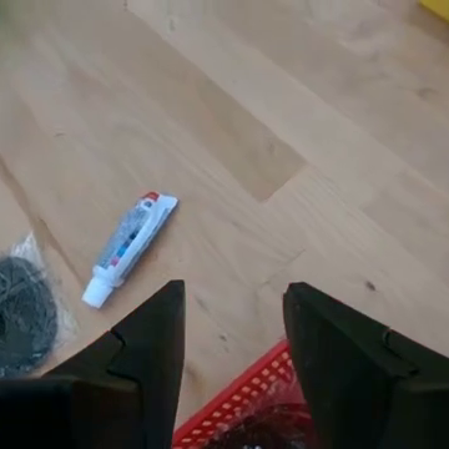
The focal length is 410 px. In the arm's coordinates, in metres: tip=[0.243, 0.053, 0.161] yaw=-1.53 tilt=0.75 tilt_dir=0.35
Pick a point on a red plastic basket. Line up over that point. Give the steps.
Red plastic basket: at (265, 387)
Where the gripper would land: (284, 344)
Error right in the picture ≈ -0.011 m
Error up in the picture ≈ -0.026 m
Picture right, in the arm's axes = (cos(yaw), sin(yaw)) = (cos(-1.53), sin(-1.53)) = (0.041, -0.999)
Picture up, in the arm's axes = (-sin(yaw), cos(yaw)) = (0.999, 0.041)
Move = error right × picture right + error up × picture up = -0.011 × (0.041, -0.999) + (-0.026) × (0.999, 0.041) = (-0.026, 0.010) m
New position = tip + move = (0.243, 0.053) + (-0.026, 0.010) = (0.217, 0.063) m
Distance to move = √((-0.026)² + 0.010²) = 0.028 m
Lined up before the move (within 0.02 m)? 0.028 ≥ 0.02, so no
